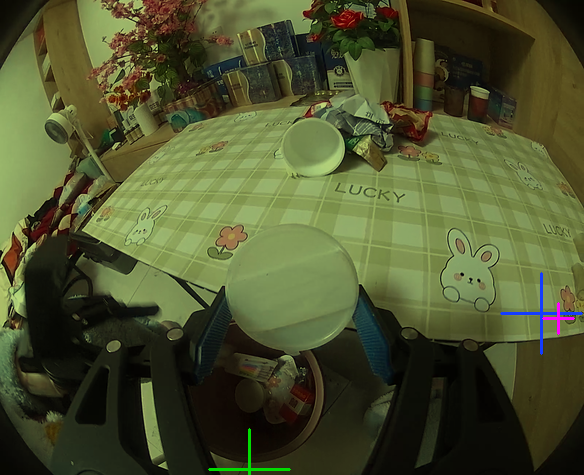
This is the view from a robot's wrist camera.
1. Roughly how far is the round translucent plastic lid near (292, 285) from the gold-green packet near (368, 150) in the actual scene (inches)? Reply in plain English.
The distance of the round translucent plastic lid near (292, 285) from the gold-green packet near (368, 150) is about 10.5 inches.
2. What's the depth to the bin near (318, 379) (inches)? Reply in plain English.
The range from the camera to the bin near (318, 379) is 10.7 inches.
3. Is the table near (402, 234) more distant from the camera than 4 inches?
Yes.
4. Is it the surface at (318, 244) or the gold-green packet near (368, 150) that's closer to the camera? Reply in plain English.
The nearer to the camera, of the surface at (318, 244) and the gold-green packet near (368, 150), is the surface at (318, 244).
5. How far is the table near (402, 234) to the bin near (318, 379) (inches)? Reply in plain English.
Between the table near (402, 234) and the bin near (318, 379), the distance is 9.0 inches.
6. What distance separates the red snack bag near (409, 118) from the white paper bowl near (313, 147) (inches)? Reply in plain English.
The red snack bag near (409, 118) and the white paper bowl near (313, 147) are 7.4 inches apart.
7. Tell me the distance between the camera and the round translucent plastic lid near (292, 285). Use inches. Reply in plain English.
The camera is separated from the round translucent plastic lid near (292, 285) by 4.2 inches.
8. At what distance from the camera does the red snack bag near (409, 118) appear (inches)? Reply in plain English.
In camera coordinates, the red snack bag near (409, 118) has a depth of 12.2 inches.
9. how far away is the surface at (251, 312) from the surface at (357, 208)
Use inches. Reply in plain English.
The surface at (357, 208) and the surface at (251, 312) sit about 7.9 inches from each other.
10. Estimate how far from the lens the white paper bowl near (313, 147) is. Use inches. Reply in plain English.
Seen from the camera, the white paper bowl near (313, 147) lies at a depth of 11.6 inches.
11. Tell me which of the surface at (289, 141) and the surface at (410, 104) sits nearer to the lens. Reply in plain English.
The surface at (289, 141) and the surface at (410, 104) differ in depth, and the closer of them is the surface at (289, 141).
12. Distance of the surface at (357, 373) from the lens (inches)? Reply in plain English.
Measured from the camera, the surface at (357, 373) is 20.3 inches away.
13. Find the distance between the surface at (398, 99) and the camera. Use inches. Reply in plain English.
The camera is separated from the surface at (398, 99) by 21.8 inches.
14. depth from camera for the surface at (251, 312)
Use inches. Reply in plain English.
The surface at (251, 312) is at a depth of 4.2 inches.
